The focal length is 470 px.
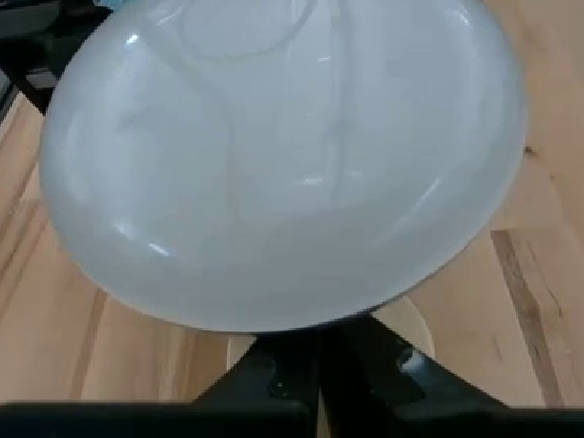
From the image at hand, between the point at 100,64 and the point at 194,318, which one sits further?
the point at 100,64

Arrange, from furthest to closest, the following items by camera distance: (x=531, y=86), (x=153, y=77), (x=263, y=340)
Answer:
(x=531, y=86), (x=153, y=77), (x=263, y=340)

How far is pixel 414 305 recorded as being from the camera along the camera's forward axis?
239mm

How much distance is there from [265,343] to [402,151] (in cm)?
4.0

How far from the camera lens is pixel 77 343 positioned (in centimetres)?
25.1

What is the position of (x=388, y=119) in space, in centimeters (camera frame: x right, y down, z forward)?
(1.7, -1.8, 8.5)

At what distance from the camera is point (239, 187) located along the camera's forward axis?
8.4 cm

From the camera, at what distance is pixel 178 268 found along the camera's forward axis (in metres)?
0.080

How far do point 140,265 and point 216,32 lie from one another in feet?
0.174

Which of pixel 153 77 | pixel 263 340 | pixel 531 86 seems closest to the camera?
pixel 263 340

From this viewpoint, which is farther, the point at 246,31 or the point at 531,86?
the point at 531,86

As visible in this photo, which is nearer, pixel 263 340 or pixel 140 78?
pixel 263 340

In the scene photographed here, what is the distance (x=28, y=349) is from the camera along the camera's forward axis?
0.829 ft

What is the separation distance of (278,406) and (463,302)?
0.222 m

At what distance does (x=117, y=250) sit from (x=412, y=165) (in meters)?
0.055

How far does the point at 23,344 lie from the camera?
25.4 centimetres

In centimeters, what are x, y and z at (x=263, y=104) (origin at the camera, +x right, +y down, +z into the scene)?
(-0.6, -2.2, 9.1)

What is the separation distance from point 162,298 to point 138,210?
0.057ft

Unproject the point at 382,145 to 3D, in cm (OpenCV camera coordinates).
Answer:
(1.6, -1.3, 8.3)

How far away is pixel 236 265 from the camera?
79 millimetres

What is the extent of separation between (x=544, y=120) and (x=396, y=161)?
10.69 inches

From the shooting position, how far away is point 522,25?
0.369 metres

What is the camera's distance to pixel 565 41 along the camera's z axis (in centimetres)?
35.1
